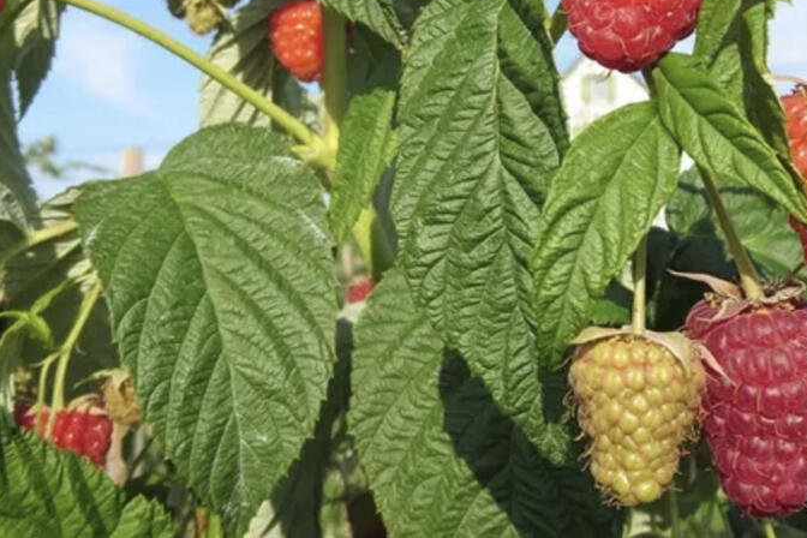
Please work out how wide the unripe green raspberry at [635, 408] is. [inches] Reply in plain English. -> The true width of the unripe green raspberry at [635, 408] is 0.6 inches.
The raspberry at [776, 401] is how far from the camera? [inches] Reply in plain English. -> In this image, the depth of the raspberry at [776, 401] is roughly 11.0 inches.
